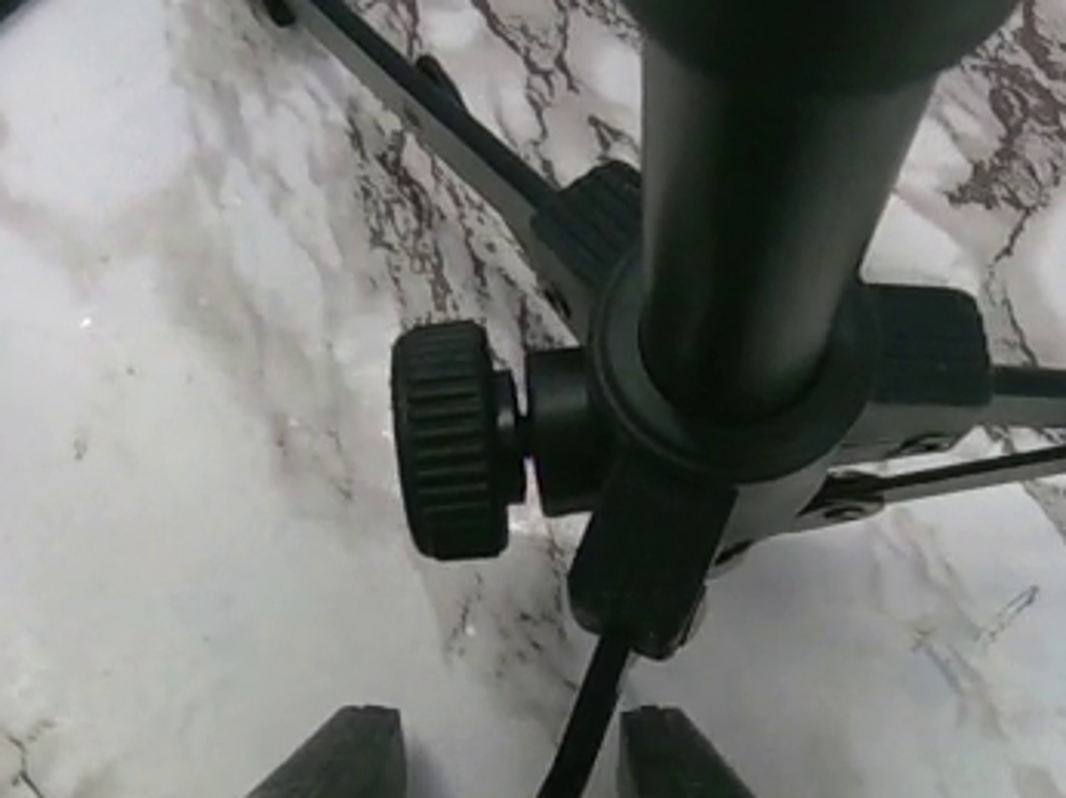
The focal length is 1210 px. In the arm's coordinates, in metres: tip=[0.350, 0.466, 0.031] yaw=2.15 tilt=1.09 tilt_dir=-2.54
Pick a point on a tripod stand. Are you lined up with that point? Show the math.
Tripod stand: pixel (734, 386)
Going straight down, the gripper lands at: (520, 744)
Offset right in the image ~ 0.022 m
Offset up in the image ~ 0.019 m
Image right, in the arm's axes = (cos(yaw), sin(yaw)) = (cos(2.15), sin(2.15)) = (-0.547, 0.837)
Image up, in the arm's axes = (-sin(yaw), cos(yaw)) = (-0.837, -0.547)
Move = offset right * image right + offset up * image up = 0.022 * (-0.547, 0.837) + 0.019 * (-0.837, -0.547) = (-0.028, 0.008) m
New position = tip + move = (0.350, 0.466) + (-0.028, 0.008) = (0.322, 0.474) m
Distance to move = sqrt((-0.028)**2 + 0.008**2) = 0.029 m
Lined up (within 0.02 m)? 0.029 >= 0.02, so no
